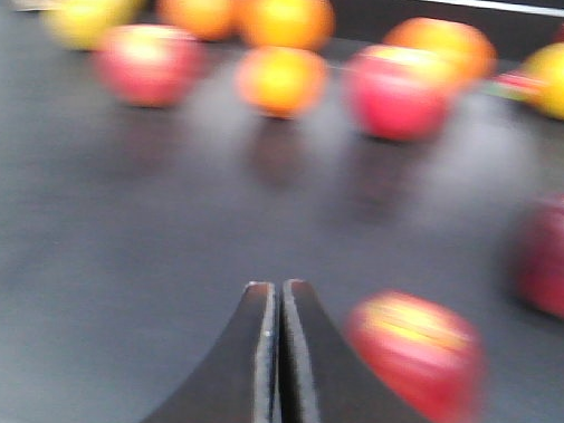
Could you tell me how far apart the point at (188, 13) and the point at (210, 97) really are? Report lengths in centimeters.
17.0 cm
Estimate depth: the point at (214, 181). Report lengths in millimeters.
527 mm
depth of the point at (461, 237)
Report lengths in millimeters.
478 mm
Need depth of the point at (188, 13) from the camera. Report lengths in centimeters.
75.2 cm
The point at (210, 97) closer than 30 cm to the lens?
no
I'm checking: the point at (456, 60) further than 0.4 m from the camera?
yes
